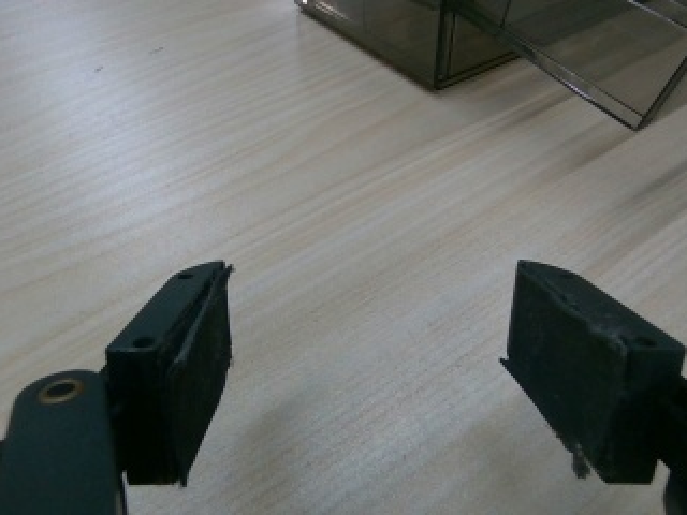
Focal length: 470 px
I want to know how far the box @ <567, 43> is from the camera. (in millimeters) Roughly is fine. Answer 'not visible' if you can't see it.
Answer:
149 millimeters
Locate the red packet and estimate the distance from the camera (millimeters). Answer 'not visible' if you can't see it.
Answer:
not visible
